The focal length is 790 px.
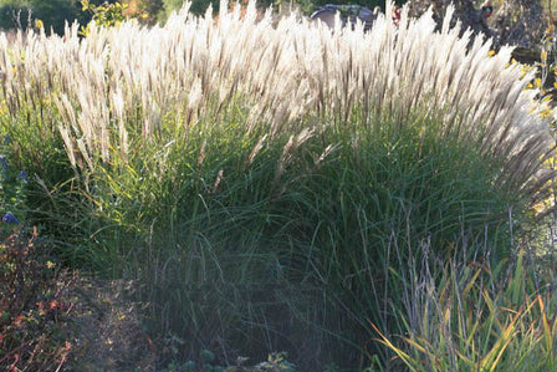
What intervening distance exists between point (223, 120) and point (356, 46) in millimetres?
947

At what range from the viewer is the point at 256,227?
11.9ft

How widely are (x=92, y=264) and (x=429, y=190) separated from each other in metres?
1.63

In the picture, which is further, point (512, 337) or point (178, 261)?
point (178, 261)

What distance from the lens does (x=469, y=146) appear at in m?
4.03

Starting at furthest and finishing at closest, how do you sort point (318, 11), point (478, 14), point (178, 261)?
point (318, 11) > point (478, 14) > point (178, 261)

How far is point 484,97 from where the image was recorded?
13.7ft

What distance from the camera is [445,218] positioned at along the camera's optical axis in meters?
3.69

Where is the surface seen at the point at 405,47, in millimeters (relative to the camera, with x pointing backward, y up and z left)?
(-4207, 734, -678)

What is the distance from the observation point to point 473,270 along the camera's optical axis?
363cm

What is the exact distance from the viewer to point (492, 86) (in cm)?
445

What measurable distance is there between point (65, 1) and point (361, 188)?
5429 centimetres

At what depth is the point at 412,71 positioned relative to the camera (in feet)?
13.7

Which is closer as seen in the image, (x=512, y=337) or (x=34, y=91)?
(x=512, y=337)

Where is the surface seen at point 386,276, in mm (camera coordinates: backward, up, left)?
(-3413, -391, -463)

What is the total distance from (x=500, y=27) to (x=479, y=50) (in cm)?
1533

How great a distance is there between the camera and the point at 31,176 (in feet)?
13.7

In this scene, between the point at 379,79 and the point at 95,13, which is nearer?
the point at 379,79

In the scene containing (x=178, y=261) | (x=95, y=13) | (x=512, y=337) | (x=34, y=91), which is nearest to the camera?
(x=512, y=337)

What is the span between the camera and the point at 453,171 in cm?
385

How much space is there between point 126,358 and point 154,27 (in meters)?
2.45

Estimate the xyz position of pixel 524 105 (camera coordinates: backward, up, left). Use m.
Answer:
(-4.73, 0.48, -1.47)

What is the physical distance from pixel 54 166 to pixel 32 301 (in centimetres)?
147
